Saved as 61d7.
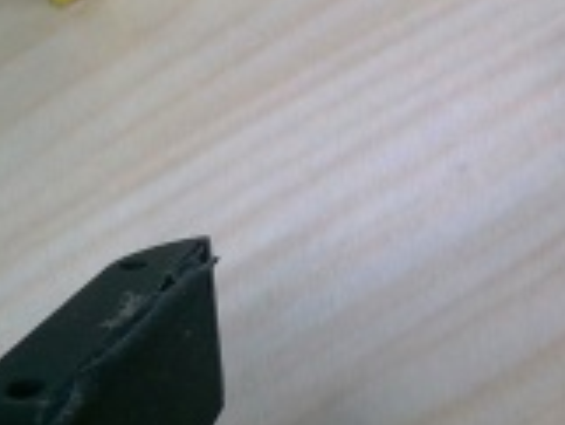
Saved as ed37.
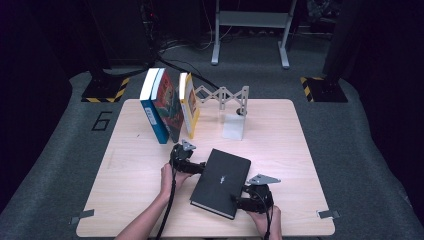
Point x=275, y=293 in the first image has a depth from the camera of 13.0 cm.
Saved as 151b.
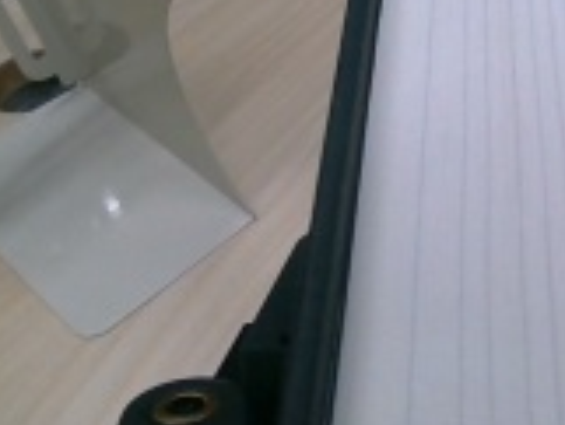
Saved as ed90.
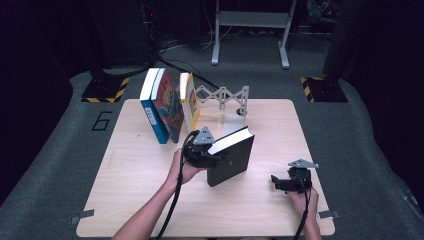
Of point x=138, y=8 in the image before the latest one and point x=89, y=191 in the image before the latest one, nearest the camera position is point x=138, y=8 in the image before the latest one.
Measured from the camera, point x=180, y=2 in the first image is 16.4 cm away.
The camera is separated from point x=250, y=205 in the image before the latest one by 34.8 cm.
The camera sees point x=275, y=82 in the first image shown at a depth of 15.0 cm.
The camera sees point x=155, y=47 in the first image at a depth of 15.9 cm.
